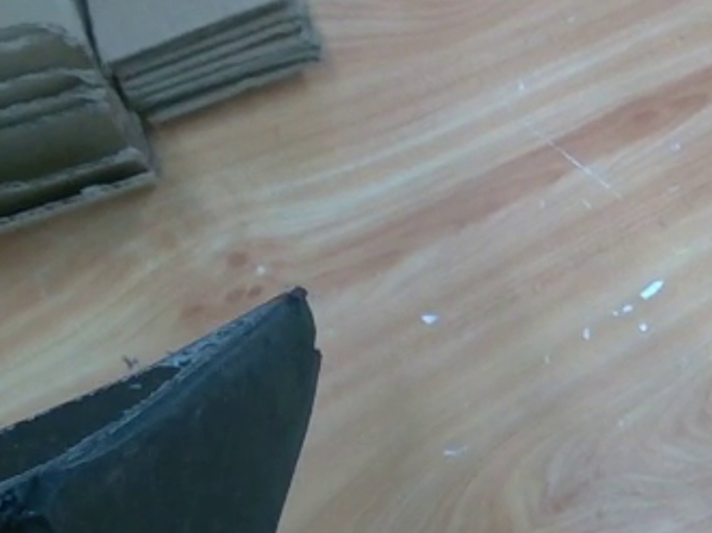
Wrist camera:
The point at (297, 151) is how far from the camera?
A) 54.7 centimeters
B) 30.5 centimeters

B) 30.5 centimeters

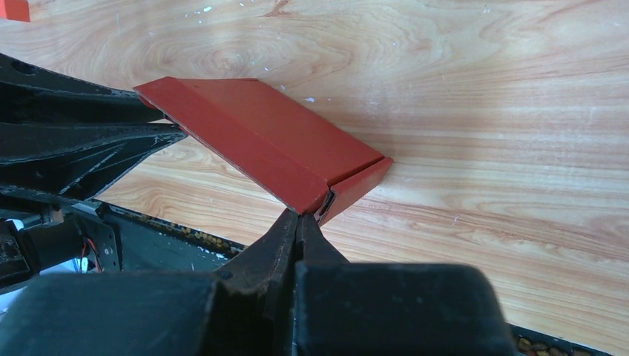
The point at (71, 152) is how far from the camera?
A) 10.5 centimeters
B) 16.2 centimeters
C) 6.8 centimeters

B) 16.2 centimeters

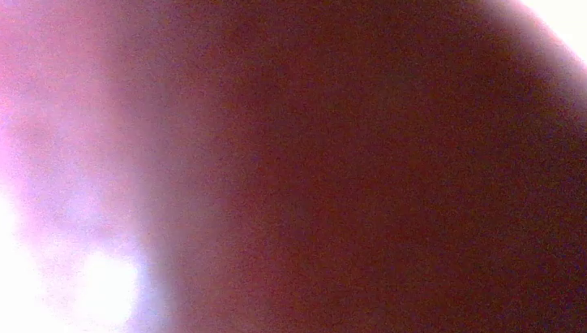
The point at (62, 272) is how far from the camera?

1.4 centimeters.

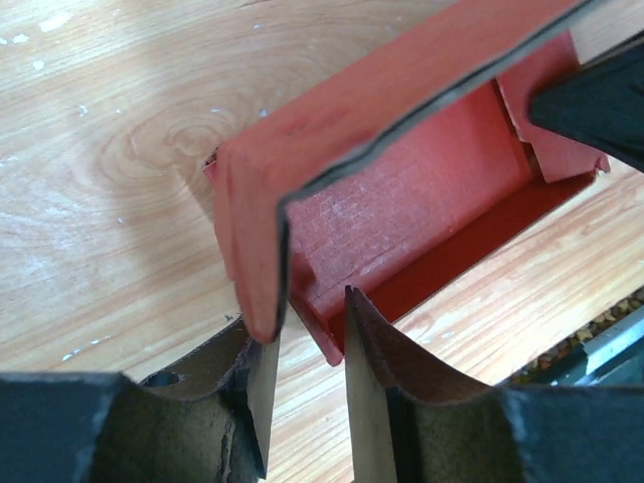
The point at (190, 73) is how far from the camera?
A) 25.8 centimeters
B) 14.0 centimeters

B) 14.0 centimeters

